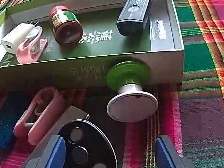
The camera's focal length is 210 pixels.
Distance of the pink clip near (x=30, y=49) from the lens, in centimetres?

20.8

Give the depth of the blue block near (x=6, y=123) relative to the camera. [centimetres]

15.9

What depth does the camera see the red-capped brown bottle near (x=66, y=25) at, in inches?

8.0

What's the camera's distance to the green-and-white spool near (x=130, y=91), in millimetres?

125

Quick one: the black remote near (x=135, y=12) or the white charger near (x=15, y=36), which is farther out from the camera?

white charger

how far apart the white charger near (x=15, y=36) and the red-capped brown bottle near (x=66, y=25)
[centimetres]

7.8

